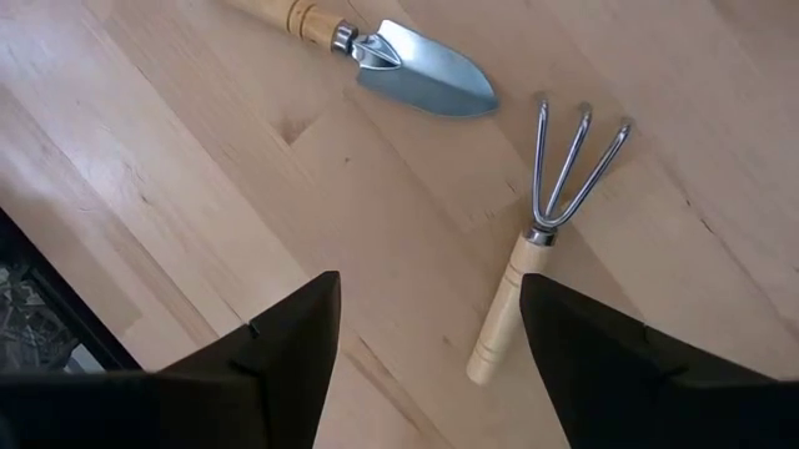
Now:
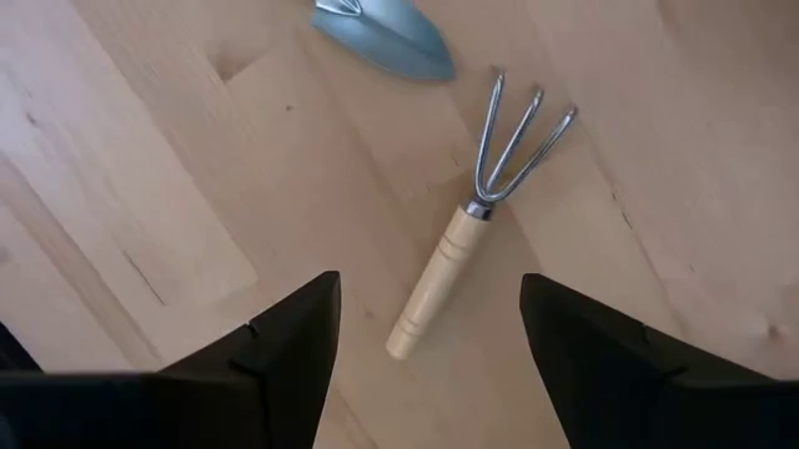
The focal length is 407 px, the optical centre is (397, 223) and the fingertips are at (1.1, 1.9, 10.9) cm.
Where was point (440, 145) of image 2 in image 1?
[494, 174]
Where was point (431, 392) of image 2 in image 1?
[516, 415]
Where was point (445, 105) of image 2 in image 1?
[493, 137]
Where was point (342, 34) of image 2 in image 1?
[386, 87]
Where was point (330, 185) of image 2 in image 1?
[393, 224]
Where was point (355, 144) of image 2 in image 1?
[412, 185]
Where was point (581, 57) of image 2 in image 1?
[630, 69]
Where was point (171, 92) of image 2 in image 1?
[246, 160]
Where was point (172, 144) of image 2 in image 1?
[253, 204]
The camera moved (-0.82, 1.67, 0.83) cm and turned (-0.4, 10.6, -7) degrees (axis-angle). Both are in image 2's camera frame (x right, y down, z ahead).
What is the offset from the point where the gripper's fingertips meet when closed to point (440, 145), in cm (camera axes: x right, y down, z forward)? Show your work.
In image 1: (494, 174)
Lens distortion: small
Corrected for the turn = (494, 174) rotated by (0.4, -10.6, 7) degrees = (422, 180)
Shift in y = 180 − 145 = 35 px
Pixels from centre = 180 − 223 = -43 px
Depth = (focal length × move down − pixels from centre × move ahead) / shift = (407 × 1.67 − (-43) × 0.83) / 35 = (679.69 − (-35.69)) / 35 = 715.38 / 35 = 20.4 cm
Right of the camera = (x − centre x) × depth / focal length = (440 − 397) × 20.4 / 407 = 2.2 cm
Down from the camera = (y − centre y) × depth / focal length = (145 − 223) × 20.4 / 407 = -3.9 cm
From the fingertips = (right, down, depth) − fingertips = (2.2, -3.9, 20.4) − (1.1, 1.9, 10.9) = (1.1, -5.8, 9.5) cm
Would closing now pinch that exact spot? no
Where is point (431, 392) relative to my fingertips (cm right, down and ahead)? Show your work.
In image 1: (516, 415)
Lens distortion: small
Corrected for the turn = (516, 415) rotated by (0.4, -10.6, 7) degrees = (415, 414)
Shift in y = 414 − 392 = 22 px
Pixels from centre = 414 − 223 = 191 px
Depth = (focal length × move down − pixels from centre × move ahead) / shift = (407 × 1.67 − 191 × 0.83) / 22 = (679.69 − 158.53) / 22 = 521.16 / 22 = 23.7 cm
Right of the camera = (x − centre x) × depth / focal length = (431 − 397) × 23.7 / 407 = 2.0 cm
Down from the camera = (y − centre y) × depth / focal length = (392 − 223) × 23.7 / 407 = 9.8 cm
From the fingertips = (right, down, depth) − fingertips = (2.0, 9.8, 23.7) − (1.1, 1.9, 10.9) = (0.9, 7.9, 12.8) cm
Would closing now pinch that exact spot? no
